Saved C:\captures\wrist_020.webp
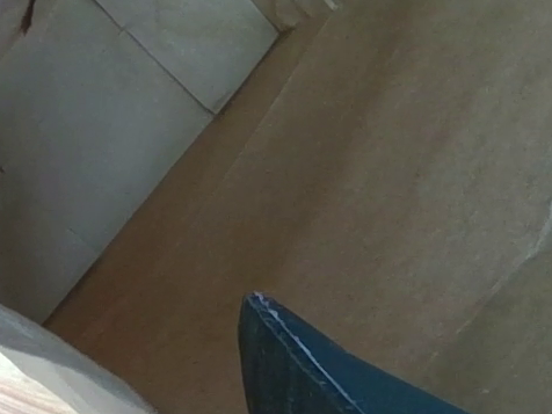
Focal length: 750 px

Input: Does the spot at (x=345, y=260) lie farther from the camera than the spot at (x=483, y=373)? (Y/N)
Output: Y
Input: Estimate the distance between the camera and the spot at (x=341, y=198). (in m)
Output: approx. 0.294 m
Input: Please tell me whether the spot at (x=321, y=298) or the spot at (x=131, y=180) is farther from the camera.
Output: the spot at (x=131, y=180)
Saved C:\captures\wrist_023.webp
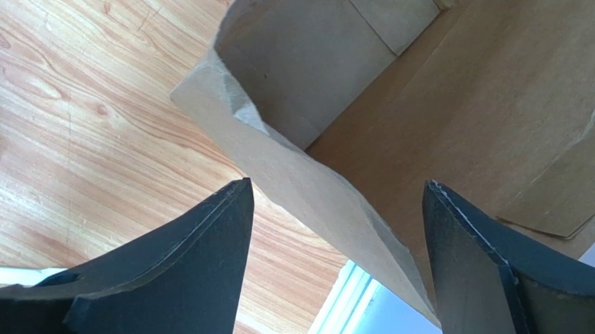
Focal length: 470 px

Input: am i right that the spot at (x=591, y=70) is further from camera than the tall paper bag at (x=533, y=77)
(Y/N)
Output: N
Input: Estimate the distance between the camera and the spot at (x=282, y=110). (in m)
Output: approx. 0.433 m
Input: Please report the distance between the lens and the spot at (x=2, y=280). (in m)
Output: approx. 0.389 m
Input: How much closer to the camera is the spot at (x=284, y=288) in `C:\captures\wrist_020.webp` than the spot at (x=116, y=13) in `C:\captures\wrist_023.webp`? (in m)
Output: 0.113 m
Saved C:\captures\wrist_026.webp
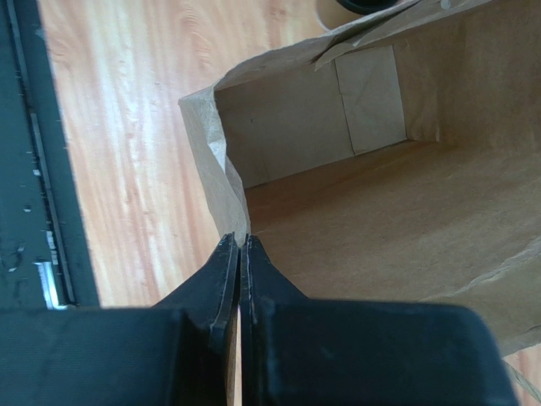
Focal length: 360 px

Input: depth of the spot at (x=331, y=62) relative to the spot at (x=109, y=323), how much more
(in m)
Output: approx. 0.415 m
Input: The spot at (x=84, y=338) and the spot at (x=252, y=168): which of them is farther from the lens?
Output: the spot at (x=252, y=168)
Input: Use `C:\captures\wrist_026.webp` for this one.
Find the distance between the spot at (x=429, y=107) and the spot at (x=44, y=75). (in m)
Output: approx. 0.441 m
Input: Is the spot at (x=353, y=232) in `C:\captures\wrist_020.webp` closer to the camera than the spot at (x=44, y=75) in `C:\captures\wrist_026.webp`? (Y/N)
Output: Y
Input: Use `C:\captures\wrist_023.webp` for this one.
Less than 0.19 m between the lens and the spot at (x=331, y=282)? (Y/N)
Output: N
